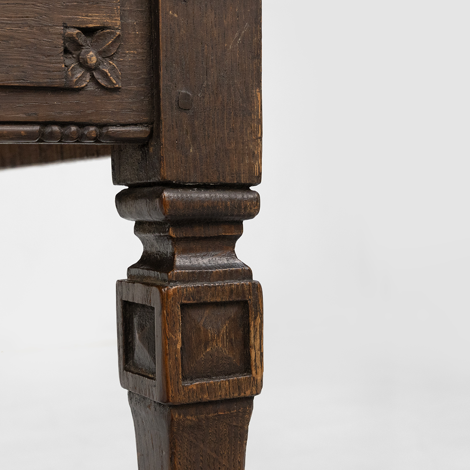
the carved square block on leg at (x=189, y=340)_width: 6.7 centimetres.
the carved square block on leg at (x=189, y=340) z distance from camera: 81.3 centimetres.
